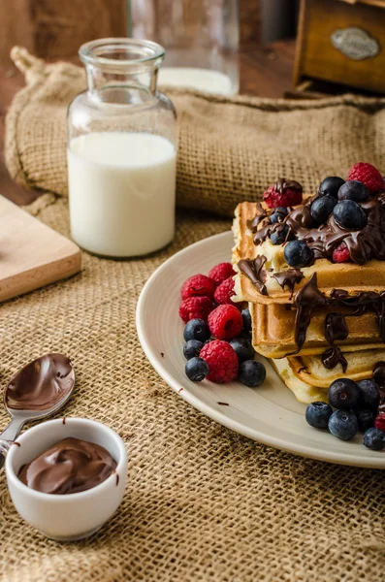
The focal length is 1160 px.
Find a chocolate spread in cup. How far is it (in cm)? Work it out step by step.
Position in the image: (68, 468)
Edge pixels: (18, 477), (112, 459)
Size in the image = sqrt((112 - 18)^2 + (477 - 459)^2) = 96 px
Actual size: about 4.5 cm
Depth = focal length * actual size / size in the image = 1160 * 4.5 / 96 = 54.4 cm
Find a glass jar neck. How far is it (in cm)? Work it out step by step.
Position in the image: (121, 69)
Edge pixels: (85, 66), (157, 71)
Size in the image = sqrt((157 - 85)^2 + (71 - 66)^2) = 72 px
Actual size: about 4.8 cm
Depth = focal length * actual size / size in the image = 1160 * 4.8 / 72 = 77.3 cm
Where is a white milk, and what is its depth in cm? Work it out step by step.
Position in the image: (121, 192)
Edge pixels: (117, 132), (125, 256)
Size in the image = sqrt((125 - 117)^2 + (256 - 132)^2) = 124 px
Actual size: about 8.3 cm
Depth = focal length * actual size / size in the image = 1160 * 8.3 / 124 = 77.6 cm
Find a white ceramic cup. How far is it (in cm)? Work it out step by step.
Position in the image: (73, 504)
Edge pixels: (66, 418), (67, 540)
Size in the image = sqrt((67 - 66)^2 + (540 - 418)^2) = 122 px
Actual size: about 5.7 cm
Depth = focal length * actual size / size in the image = 1160 * 5.7 / 122 = 54.2 cm
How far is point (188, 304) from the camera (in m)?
0.69
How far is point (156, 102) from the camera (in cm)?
78.5
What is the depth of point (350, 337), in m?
0.63
